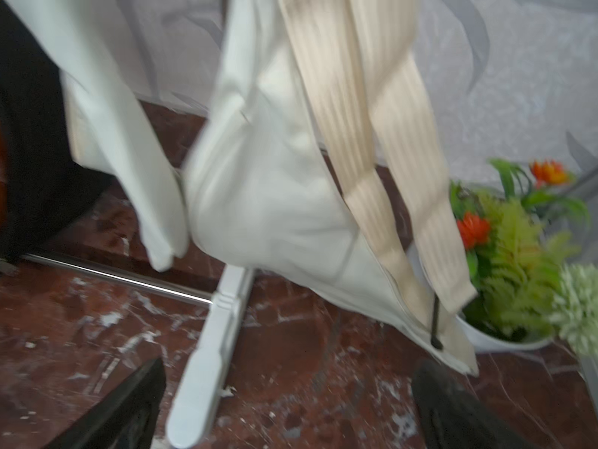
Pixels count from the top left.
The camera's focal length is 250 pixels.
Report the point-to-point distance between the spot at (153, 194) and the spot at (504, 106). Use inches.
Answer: 19.9
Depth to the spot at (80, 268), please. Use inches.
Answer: 11.8
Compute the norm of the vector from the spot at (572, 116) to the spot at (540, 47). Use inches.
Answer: 4.8
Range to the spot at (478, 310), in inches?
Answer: 9.6
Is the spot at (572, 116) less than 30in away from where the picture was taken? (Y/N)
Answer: Y
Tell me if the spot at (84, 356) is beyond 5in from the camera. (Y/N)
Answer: Y
